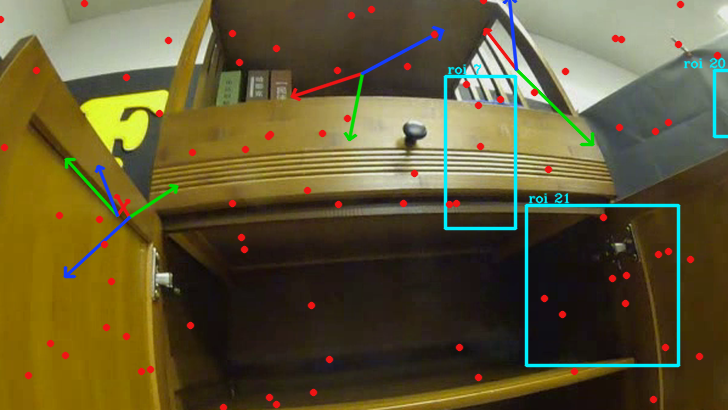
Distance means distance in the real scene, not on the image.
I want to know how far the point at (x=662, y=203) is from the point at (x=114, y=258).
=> 55.8 cm.
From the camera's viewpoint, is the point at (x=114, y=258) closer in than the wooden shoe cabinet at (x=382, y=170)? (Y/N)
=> Y.
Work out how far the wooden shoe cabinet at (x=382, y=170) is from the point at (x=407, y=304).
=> 35.4 cm.
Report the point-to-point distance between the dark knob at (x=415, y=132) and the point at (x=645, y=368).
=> 42.6 cm.
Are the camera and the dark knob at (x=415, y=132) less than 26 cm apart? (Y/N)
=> N.
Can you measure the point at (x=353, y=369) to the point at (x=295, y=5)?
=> 80.0 cm.
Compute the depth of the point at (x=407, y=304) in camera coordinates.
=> 66.7 cm.
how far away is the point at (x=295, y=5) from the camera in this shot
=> 68.7 cm.
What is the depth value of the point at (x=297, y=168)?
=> 40.5 cm.
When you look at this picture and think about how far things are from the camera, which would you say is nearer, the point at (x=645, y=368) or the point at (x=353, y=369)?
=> The point at (x=645, y=368).
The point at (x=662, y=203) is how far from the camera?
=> 37.1 cm.
